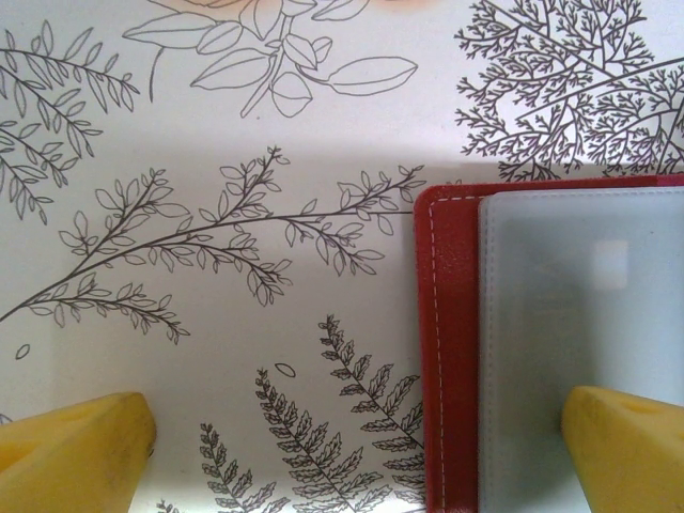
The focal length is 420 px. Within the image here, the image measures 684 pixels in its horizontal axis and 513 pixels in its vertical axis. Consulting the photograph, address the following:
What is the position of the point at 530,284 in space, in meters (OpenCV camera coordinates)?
(0.041, 0.006, 0.091)

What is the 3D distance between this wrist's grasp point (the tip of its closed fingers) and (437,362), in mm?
22

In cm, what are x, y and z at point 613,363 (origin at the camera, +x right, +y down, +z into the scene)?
(6.2, 2.5, 9.6)

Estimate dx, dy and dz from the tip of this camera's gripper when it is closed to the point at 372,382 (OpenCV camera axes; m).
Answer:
(0.005, -0.005, 0.005)

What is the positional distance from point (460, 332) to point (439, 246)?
0.80 inches

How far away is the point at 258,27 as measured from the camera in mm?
92

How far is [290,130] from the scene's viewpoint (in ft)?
0.307

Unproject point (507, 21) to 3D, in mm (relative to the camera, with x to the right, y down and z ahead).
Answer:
(38, -55, 96)

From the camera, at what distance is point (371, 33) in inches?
3.69

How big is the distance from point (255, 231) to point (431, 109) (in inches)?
1.93

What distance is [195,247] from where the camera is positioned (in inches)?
3.68

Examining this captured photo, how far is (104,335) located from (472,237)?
8.5 centimetres

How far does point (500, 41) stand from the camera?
96mm

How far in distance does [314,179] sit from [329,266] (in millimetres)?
20

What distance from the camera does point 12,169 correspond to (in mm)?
89

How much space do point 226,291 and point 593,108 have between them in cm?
9.7

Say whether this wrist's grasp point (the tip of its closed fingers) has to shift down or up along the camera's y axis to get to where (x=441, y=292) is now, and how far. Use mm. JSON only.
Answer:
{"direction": "up", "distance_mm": 26}

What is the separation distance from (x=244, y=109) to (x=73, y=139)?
0.124 feet

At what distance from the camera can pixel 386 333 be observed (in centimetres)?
9.8

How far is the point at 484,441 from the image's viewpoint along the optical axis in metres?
0.096

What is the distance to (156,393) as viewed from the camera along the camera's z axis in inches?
3.73

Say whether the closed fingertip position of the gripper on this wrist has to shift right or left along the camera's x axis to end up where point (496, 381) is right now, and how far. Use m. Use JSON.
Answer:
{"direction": "right", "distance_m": 0.032}
